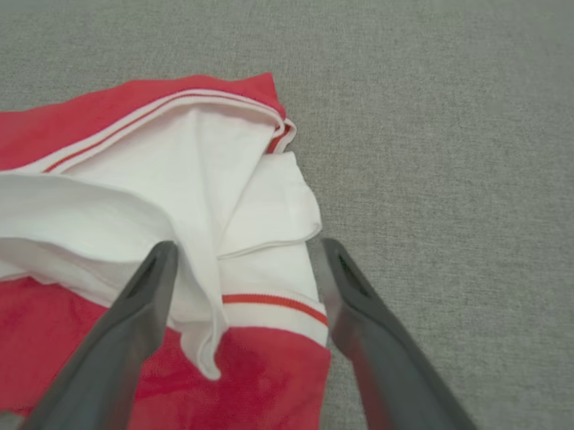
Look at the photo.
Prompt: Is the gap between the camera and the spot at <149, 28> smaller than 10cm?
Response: no

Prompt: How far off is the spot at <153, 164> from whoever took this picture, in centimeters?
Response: roughly 13.2cm

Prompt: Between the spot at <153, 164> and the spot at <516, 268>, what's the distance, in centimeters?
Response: roughly 16.0cm

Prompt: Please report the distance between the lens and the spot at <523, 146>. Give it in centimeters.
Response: roughly 20.3cm

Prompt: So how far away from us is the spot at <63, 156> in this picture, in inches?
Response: roughly 5.1in

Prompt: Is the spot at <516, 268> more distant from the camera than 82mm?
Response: yes

